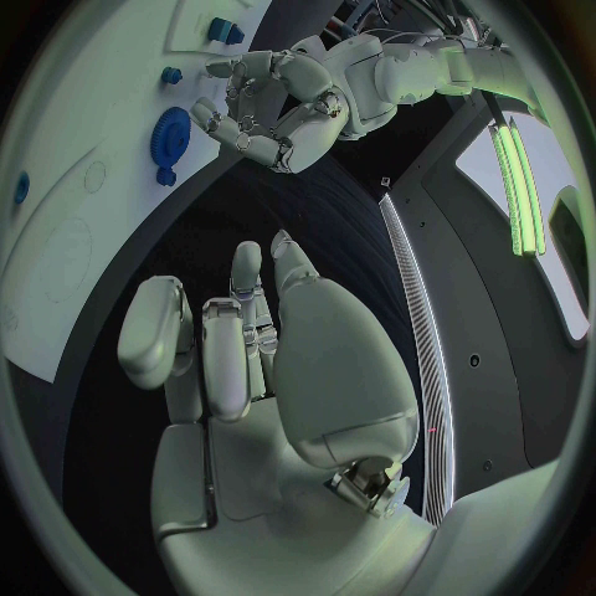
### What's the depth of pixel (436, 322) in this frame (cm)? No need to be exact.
about 139cm

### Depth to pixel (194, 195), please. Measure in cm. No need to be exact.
about 28cm

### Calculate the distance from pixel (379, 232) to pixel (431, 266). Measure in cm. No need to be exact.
about 80cm

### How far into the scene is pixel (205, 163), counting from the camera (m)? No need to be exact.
about 0.24m

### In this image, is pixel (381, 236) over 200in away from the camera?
no

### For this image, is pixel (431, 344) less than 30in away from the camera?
no

